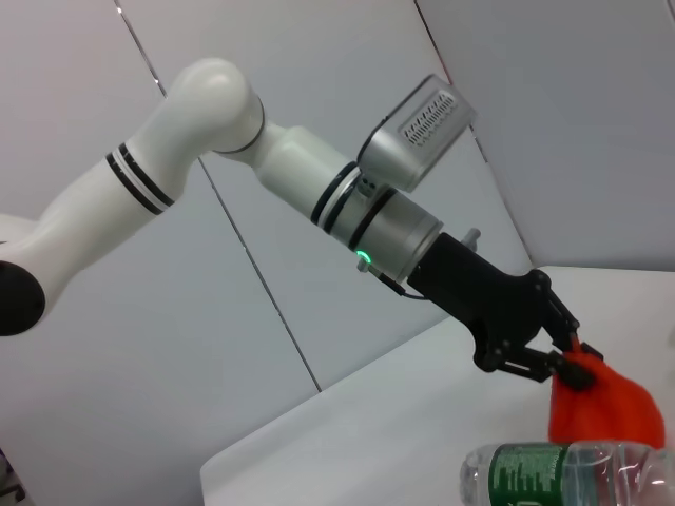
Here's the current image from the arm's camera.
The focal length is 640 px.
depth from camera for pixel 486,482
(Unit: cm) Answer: 42.4 cm
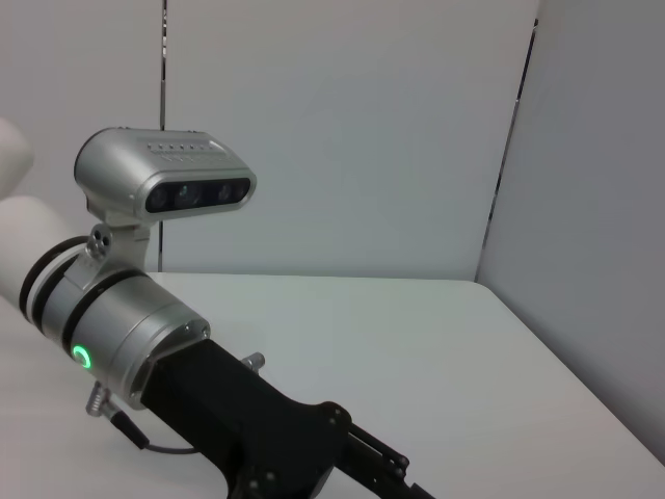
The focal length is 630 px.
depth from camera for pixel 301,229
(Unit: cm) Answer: 73.1 cm
